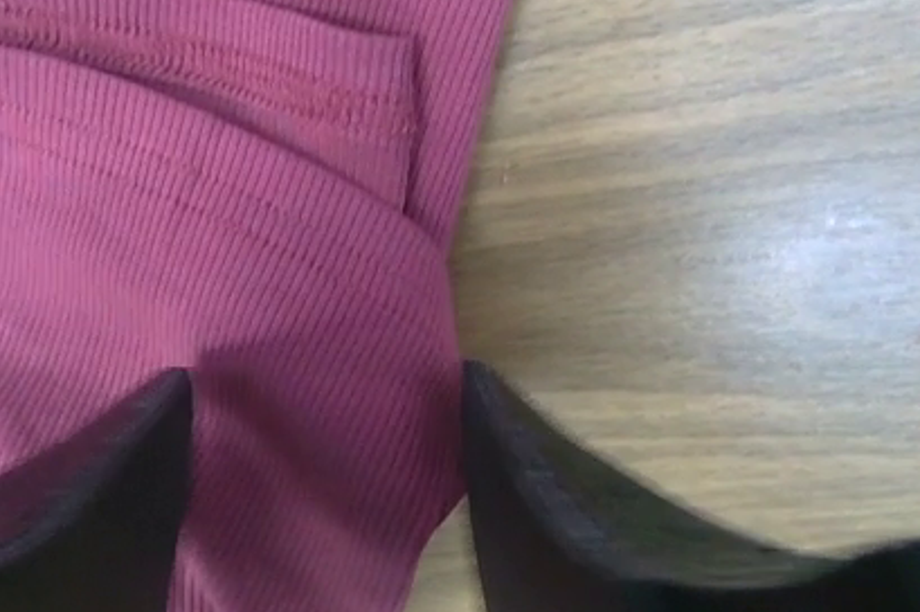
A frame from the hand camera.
- left or right for the ribbed cloth at pixel (64, 48)
- Left.
- How far ahead, along the approach direction, is the ribbed cloth at pixel (64, 48) from the gripper fingers?
- 4.9 cm.
